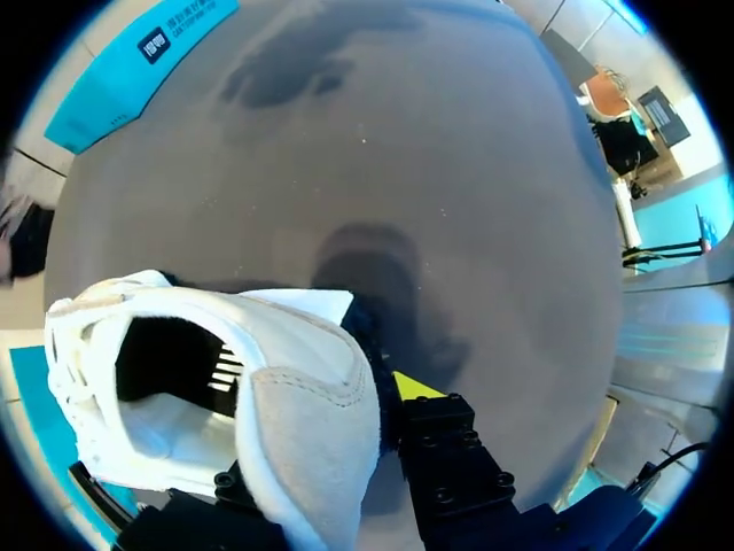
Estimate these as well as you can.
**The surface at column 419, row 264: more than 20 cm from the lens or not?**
no

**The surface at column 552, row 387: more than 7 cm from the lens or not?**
yes

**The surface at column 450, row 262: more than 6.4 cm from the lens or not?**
yes

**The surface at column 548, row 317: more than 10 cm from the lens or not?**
yes

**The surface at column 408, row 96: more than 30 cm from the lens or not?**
no

